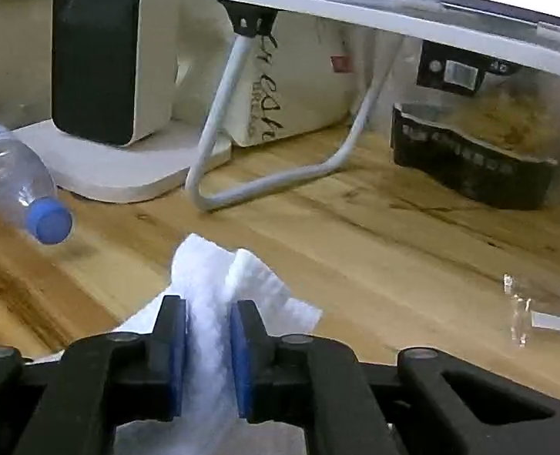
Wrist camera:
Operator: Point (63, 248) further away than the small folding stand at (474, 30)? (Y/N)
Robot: Y
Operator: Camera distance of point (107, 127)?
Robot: Roughly 55.3 centimeters from the viewpoint.
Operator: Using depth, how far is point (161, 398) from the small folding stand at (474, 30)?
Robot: roughly 25.9 centimeters
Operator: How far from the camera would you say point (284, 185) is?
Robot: I'd estimate 58.7 centimeters.
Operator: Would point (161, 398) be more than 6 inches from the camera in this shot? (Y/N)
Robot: N
